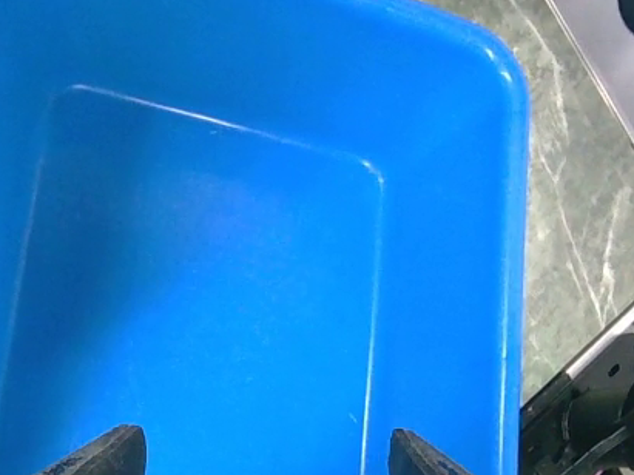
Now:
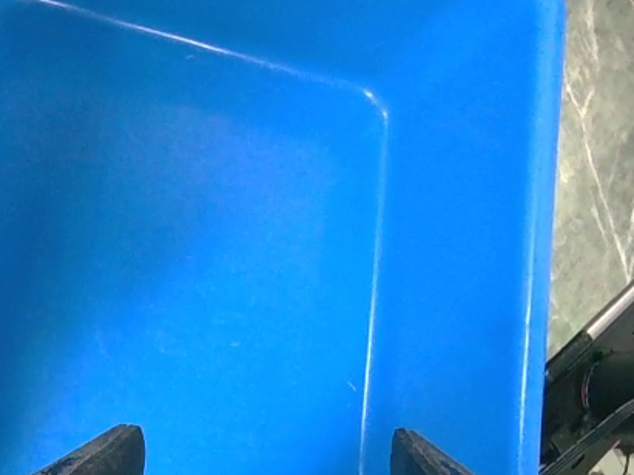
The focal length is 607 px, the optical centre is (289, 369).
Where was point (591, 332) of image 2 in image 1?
[570, 372]
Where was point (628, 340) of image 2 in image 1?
[604, 379]
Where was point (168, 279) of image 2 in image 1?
[191, 321]
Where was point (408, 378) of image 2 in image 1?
[402, 410]
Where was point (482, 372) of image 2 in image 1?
[465, 401]
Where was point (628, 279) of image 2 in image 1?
[602, 325]
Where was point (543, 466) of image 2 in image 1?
out of view
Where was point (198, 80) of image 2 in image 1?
[219, 153]
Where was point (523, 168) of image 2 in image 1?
[496, 228]
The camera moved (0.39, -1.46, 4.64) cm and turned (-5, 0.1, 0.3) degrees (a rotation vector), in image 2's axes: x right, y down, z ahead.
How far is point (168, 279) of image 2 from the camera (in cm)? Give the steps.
In image 1: (191, 321)
Lens distortion: small
With the camera's turn undone = (191, 321) rotated by (5, -0.1, -0.3) degrees = (188, 268)
Parallax in x = 188 - 168 = 20 px
Pixels from centre = 188 - 289 = -101 px
Depth = (focal length · move right - pixels from centre · move ahead) / parallax = (607 · 0.39 - (-101) · 4.64) / 20 = (236.73 - (-468.64)) / 20 = 705.37 / 20 = 35.3 cm
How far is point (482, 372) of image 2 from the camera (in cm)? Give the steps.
In image 1: (465, 401)
Lens distortion: small
With the camera's turn undone = (465, 401) rotated by (5, -0.1, -0.3) degrees = (464, 347)
Parallax in y = 347 - 372 = -25 px
Pixels from centre = 347 - 369 = -22 px
Depth = (focal length · move down - pixels from centre · move ahead) / parallax = (607 · (-1.46) - (-22) · 4.64) / (-25) = (-886.22 - (-102.08)) / (-25) = -784.14 / (-25) = 31.4 cm
